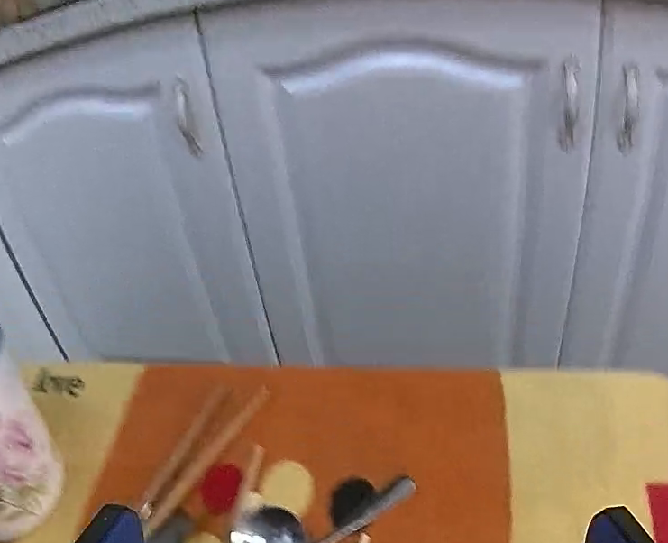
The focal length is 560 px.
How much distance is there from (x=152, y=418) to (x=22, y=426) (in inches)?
3.95

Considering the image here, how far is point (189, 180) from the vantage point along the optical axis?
720 millimetres

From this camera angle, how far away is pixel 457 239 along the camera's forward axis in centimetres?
70.2

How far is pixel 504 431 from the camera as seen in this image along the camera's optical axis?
0.317 meters

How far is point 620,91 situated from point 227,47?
1.455ft

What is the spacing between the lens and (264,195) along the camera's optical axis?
0.715 m

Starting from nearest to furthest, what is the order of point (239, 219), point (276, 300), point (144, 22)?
point (144, 22)
point (239, 219)
point (276, 300)

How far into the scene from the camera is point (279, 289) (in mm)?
810

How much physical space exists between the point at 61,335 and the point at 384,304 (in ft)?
2.038

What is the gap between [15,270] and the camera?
87.5 centimetres

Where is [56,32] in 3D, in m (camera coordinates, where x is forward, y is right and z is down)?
(0.586, -0.341, -0.310)

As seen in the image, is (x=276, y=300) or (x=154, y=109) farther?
(x=276, y=300)

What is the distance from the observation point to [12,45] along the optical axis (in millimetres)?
602

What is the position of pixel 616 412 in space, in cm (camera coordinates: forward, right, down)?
(31.5, 18.1, 8.5)

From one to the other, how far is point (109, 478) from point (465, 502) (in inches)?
8.91

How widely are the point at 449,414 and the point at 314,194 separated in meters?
0.425

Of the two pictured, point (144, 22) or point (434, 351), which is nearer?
point (144, 22)

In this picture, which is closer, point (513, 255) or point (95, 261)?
point (513, 255)

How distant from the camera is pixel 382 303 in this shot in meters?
0.791

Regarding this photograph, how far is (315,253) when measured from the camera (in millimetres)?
758

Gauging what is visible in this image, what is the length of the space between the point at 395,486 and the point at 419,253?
18.19 inches

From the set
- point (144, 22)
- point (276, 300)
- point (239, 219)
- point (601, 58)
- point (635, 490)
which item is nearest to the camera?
point (635, 490)

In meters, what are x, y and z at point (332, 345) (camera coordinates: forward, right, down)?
(0.857, -0.003, 0.114)
